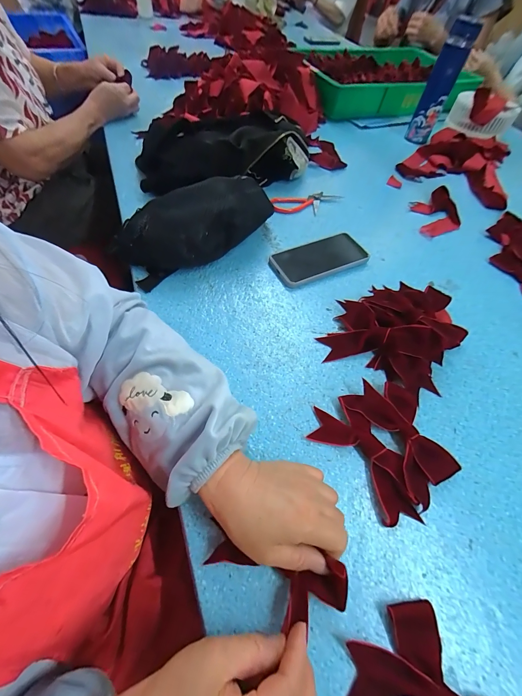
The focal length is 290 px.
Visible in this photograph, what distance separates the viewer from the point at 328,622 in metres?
0.24

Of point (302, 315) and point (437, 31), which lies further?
point (437, 31)

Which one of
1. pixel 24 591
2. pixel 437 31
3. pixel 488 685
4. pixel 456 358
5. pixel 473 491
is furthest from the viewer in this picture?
pixel 437 31

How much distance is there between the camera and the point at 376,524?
28.7cm

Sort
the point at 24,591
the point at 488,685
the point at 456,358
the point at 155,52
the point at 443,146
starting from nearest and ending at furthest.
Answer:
the point at 24,591 < the point at 488,685 < the point at 456,358 < the point at 443,146 < the point at 155,52

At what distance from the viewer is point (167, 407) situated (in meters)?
0.26

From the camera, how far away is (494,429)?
351 millimetres

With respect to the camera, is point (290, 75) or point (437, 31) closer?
point (290, 75)

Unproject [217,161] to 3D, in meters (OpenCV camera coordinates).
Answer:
(-0.079, -0.339, 0.522)

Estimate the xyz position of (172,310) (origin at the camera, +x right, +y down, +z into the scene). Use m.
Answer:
(-0.128, -0.054, 0.416)

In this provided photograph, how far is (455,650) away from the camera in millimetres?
241

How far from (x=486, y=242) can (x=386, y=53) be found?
891 millimetres

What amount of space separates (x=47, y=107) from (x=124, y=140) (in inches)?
7.13

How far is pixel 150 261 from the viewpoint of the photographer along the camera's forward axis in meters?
0.44

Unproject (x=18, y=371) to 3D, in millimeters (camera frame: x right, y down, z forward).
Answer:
(-158, 15, 187)

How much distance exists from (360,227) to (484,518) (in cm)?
47.6

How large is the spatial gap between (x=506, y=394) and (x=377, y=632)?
1.041 feet

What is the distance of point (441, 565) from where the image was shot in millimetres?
272

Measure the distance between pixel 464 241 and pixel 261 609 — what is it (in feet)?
2.19

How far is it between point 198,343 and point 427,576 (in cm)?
34.6

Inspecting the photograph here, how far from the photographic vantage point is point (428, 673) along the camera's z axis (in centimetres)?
22.5

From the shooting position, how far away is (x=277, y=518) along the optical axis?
0.23 m

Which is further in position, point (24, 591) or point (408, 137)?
point (408, 137)
